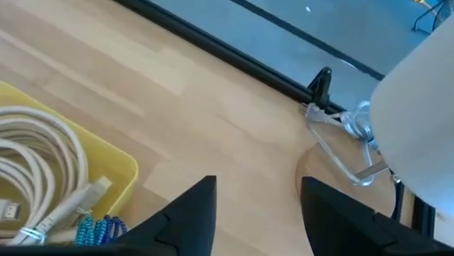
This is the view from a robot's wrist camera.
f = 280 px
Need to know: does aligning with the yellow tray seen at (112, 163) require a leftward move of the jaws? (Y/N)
Y
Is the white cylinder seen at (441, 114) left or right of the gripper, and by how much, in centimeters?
About 13.2 cm right, I think.
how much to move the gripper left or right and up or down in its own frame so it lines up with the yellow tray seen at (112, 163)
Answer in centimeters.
It's 14.8 cm left and 7.9 cm down.
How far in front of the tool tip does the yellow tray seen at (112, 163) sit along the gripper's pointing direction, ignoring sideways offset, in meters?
0.189 m or so.
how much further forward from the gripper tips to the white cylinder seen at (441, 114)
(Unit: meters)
It's 0.091 m.
